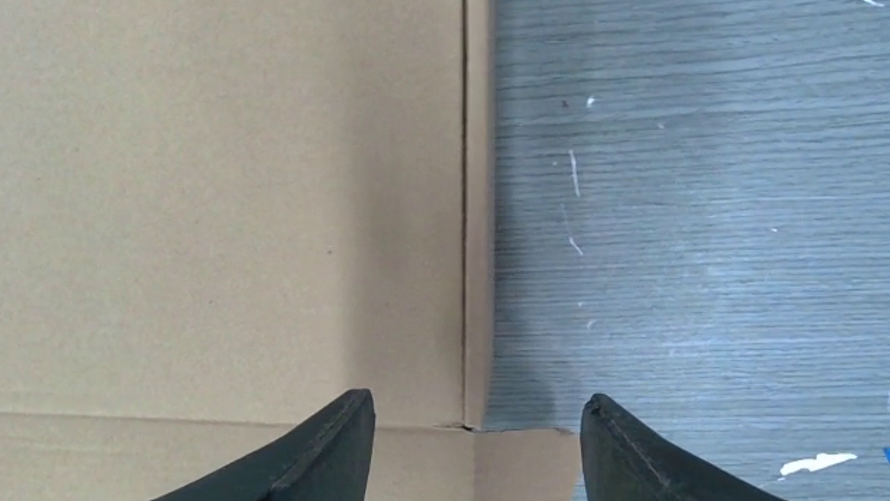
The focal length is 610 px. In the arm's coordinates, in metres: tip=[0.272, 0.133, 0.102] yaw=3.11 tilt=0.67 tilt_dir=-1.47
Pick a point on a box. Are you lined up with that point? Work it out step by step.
Box: pixel (195, 155)
Where the gripper would land, going straight down: (485, 370)
Gap right in the picture ≈ -0.082 m
Gap up in the picture ≈ 0.060 m
Picture right, in the arm's axes = (cos(yaw), sin(yaw)) = (cos(3.11), sin(3.11)) = (-1.000, 0.032)
Picture up, in the arm's axes = (-sin(yaw), cos(yaw)) = (-0.032, -1.000)
Move = gap right · picture right + gap up · picture up = -0.082 · (-1.000, 0.032) + 0.060 · (-0.032, -1.000) = (0.080, -0.063) m
New position = tip + move = (0.272, 0.133) + (0.080, -0.063) = (0.352, 0.070) m
Length of the move = √(0.080² + (-0.063)²) = 0.102 m
Lined up (within 0.02 m)? 0.102 ≥ 0.02, so no
